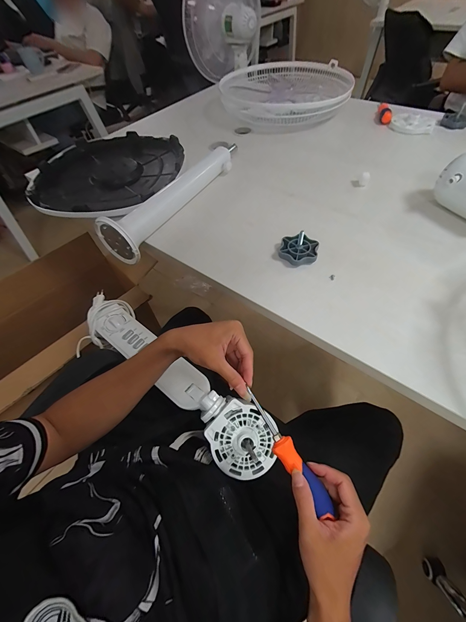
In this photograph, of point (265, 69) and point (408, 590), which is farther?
point (265, 69)

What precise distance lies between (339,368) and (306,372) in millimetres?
135

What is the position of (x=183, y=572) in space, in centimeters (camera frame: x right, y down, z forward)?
(-5.7, 29.8, 30.1)

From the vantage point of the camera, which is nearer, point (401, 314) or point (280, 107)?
point (401, 314)

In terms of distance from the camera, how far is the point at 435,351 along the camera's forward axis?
409 millimetres

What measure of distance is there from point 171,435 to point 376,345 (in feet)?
1.305

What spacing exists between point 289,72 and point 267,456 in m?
1.380

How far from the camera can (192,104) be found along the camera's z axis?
107.3 centimetres

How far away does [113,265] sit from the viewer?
3.071 feet

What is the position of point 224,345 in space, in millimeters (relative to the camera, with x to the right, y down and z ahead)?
(-12, 47, 362)

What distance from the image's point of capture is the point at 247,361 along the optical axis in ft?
1.185

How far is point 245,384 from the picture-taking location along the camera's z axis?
359 mm

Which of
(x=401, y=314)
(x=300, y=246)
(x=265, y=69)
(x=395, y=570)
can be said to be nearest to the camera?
(x=401, y=314)

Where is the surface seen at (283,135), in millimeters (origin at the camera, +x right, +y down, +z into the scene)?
(171, -591, 887)

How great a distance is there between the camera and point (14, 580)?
0.212 metres

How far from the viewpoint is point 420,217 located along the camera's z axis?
56.9 cm

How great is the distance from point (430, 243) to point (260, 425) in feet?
1.557

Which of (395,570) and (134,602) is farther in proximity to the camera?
(395,570)

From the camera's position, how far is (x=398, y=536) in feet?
2.783

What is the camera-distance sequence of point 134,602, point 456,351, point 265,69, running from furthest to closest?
1. point 265,69
2. point 456,351
3. point 134,602

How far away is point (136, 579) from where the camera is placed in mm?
273

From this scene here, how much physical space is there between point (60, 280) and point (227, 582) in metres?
0.890

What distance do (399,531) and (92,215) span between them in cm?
129.6
